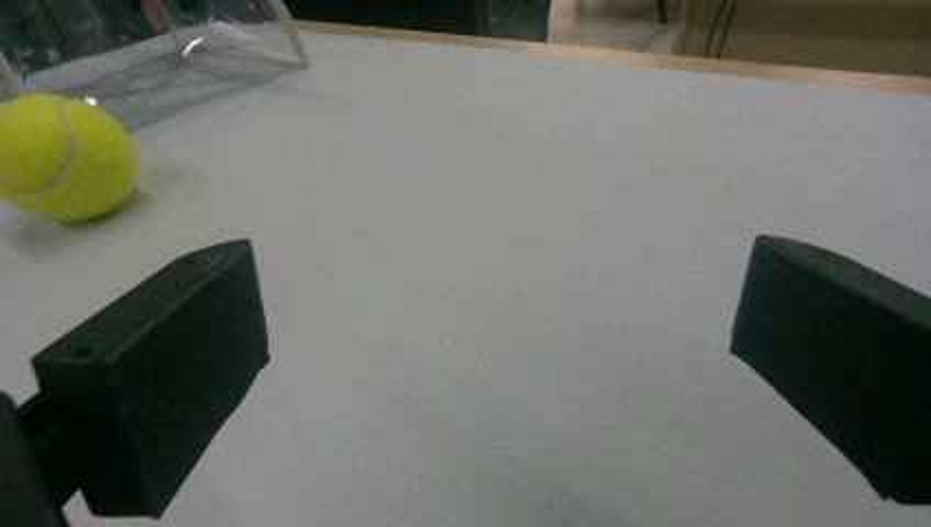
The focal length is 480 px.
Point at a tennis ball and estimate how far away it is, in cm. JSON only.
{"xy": [66, 143], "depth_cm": 23.5}
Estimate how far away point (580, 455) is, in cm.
14.2
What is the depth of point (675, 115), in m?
0.31
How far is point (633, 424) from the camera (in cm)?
14.8
